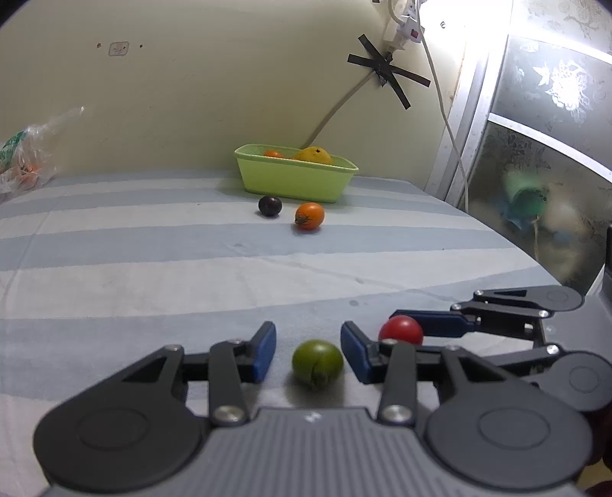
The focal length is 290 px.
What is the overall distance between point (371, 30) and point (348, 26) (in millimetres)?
56

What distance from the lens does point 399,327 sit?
0.164m

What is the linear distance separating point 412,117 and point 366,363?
0.655 meters

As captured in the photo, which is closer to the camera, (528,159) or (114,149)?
(114,149)

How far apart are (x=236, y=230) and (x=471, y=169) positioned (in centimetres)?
66.3

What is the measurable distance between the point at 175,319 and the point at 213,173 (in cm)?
35.0

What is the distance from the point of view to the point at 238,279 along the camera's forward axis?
0.688 ft

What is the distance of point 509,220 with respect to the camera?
580 mm

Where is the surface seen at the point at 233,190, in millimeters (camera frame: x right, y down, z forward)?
(-109, -100, 376)

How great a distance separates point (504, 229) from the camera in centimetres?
59.6

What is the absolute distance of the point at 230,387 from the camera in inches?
2.80

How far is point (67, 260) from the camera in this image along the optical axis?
0.572ft

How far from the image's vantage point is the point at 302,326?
0.184 meters

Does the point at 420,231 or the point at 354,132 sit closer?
the point at 420,231

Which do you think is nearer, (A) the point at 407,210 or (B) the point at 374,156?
(A) the point at 407,210

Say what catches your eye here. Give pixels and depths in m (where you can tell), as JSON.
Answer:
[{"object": "orange tomato", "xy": [309, 215], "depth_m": 0.293}, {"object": "striped cloth", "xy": [153, 268], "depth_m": 0.197}, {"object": "green tomato", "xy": [316, 363], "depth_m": 0.133}, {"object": "light-green tray", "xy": [293, 179], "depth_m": 0.362}, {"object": "glass door", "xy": [536, 172]}, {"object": "dark plum", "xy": [270, 205], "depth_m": 0.307}]

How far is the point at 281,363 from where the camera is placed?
0.508 feet

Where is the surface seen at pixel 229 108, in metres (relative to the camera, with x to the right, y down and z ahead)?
(-0.142, -0.267, 0.425)
